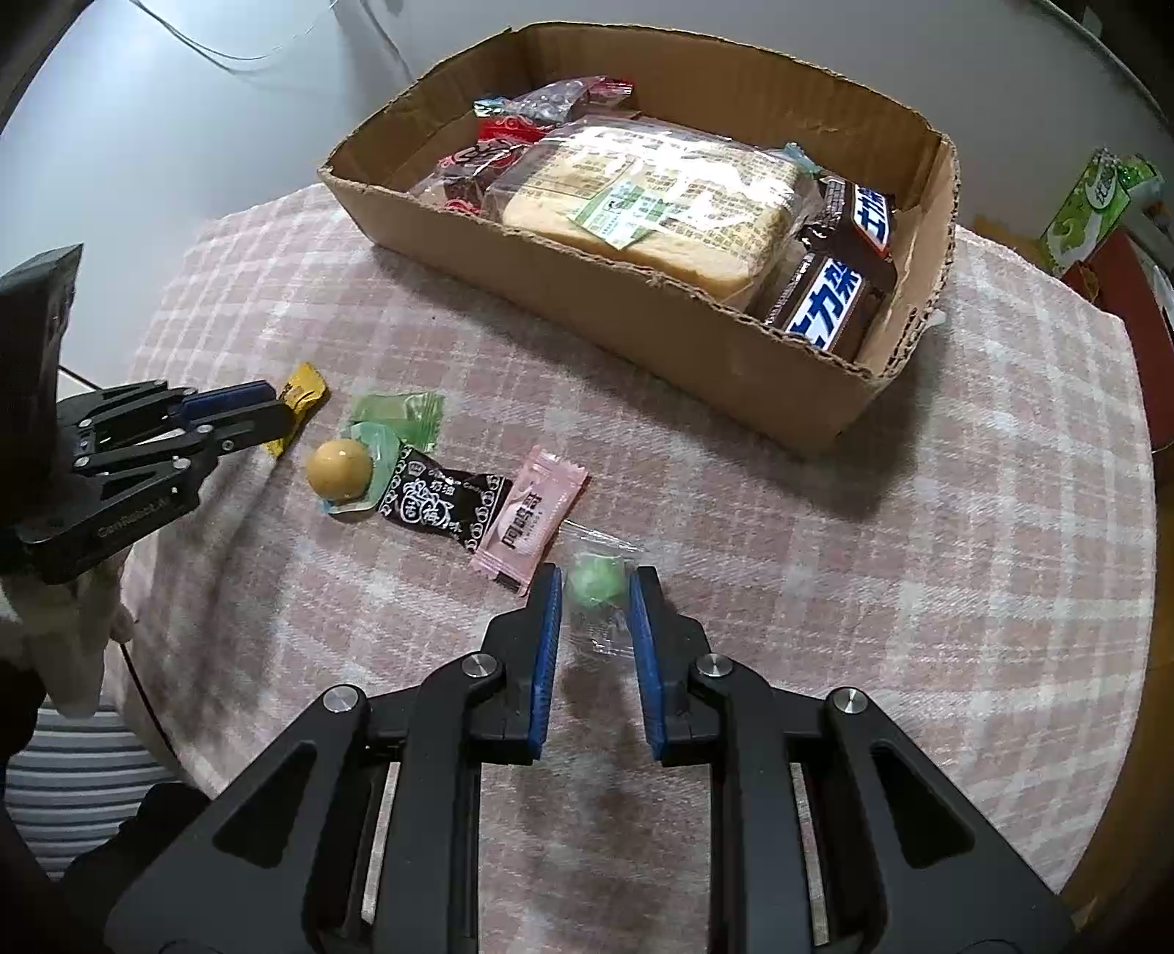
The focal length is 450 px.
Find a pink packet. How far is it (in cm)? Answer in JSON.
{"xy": [548, 481], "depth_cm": 15.5}
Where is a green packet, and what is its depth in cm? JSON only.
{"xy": [413, 415], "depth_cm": 17.1}
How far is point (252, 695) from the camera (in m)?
0.148
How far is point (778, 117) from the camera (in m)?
0.165
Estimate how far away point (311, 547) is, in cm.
16.5
